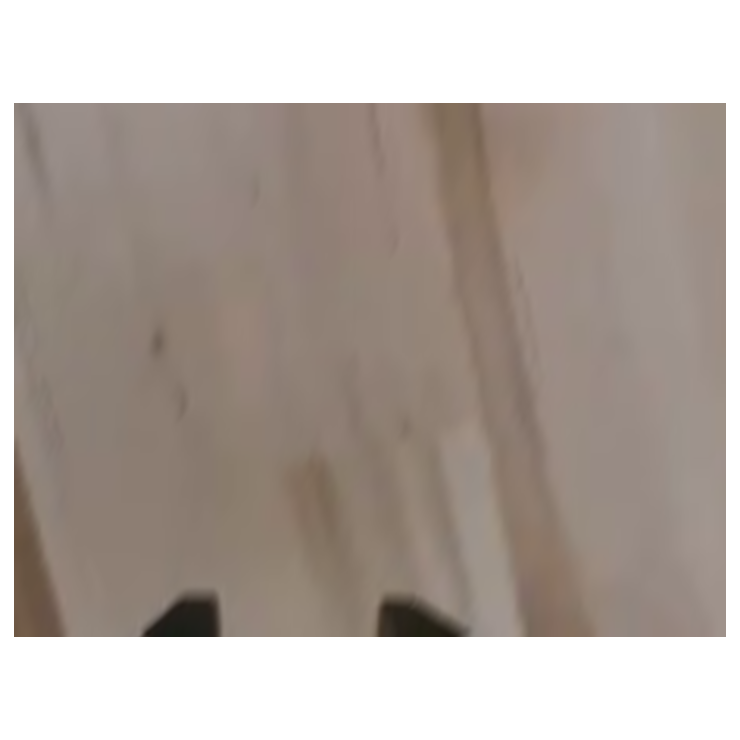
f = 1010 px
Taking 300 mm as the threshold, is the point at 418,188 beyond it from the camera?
No.
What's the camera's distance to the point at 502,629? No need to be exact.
202 mm.
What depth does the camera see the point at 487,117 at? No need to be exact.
199 mm.
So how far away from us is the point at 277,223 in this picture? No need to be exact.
191 mm.
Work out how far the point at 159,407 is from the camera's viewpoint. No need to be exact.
187 mm.
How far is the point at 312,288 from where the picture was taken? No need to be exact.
193 mm.
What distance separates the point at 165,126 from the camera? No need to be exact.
186 mm.
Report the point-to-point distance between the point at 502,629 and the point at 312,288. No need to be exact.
77 mm.
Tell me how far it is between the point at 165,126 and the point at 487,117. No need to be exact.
60 mm.
